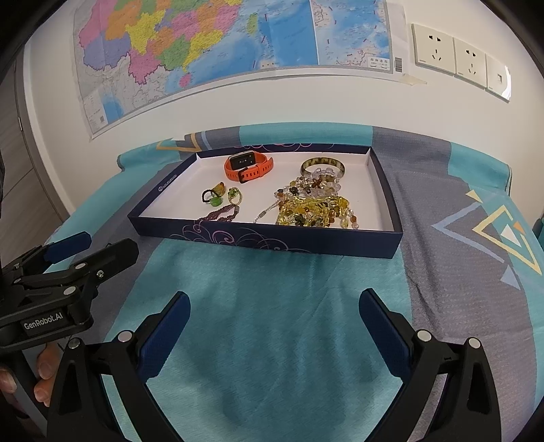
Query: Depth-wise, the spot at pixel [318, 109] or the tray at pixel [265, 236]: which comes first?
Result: The tray at pixel [265, 236]
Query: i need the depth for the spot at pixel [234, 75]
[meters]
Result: About 0.311m
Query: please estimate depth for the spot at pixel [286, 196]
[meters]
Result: About 0.228m
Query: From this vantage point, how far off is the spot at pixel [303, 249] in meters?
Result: About 0.177m
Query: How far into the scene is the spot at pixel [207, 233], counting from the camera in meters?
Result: About 0.193m
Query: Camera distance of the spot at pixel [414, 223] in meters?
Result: About 0.187m
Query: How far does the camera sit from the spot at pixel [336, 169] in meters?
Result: About 0.279m
